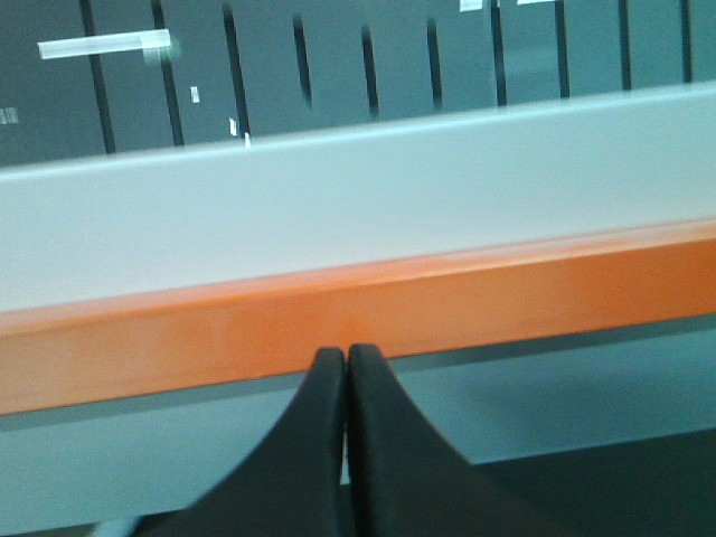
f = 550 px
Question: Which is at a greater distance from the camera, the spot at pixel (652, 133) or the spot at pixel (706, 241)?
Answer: the spot at pixel (652, 133)

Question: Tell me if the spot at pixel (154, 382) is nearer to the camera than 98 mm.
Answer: no

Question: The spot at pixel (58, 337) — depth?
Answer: roughly 172 mm

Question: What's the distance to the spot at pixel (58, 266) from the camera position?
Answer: roughly 196 mm

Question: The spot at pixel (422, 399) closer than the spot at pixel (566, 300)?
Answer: no

